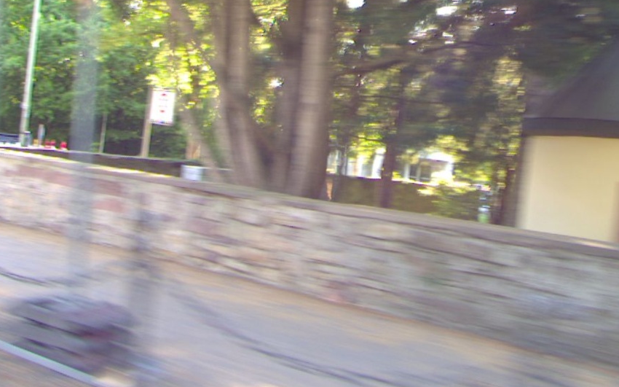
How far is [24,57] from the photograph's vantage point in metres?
31.5

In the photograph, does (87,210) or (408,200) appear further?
(408,200)

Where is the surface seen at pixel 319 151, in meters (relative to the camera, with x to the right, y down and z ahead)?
(0.12, -0.47, 8.37)

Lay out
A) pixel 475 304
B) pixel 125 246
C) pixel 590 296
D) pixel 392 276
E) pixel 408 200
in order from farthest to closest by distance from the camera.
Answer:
pixel 408 200 → pixel 125 246 → pixel 392 276 → pixel 475 304 → pixel 590 296

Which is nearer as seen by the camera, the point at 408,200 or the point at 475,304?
the point at 475,304

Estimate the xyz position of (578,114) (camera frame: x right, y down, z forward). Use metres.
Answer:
(3.60, -1.01, 9.40)

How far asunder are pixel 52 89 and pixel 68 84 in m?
0.98

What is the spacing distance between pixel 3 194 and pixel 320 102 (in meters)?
4.94

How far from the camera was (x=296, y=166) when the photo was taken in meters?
8.98

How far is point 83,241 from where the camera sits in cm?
915

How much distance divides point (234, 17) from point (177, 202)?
236cm

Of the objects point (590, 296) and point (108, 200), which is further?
point (108, 200)

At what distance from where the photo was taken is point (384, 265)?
6515 millimetres

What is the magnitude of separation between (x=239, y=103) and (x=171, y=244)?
176 centimetres

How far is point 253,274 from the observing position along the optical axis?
7.45 metres

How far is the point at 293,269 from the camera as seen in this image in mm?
7131

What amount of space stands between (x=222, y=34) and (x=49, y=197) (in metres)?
3.12

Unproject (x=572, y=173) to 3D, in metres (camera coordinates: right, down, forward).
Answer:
(3.66, -0.27, 9.82)

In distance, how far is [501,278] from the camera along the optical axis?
19.2ft

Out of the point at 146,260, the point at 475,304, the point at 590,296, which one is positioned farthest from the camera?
the point at 146,260

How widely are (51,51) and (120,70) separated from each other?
317cm

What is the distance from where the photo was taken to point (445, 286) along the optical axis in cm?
618

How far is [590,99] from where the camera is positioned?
9561 mm
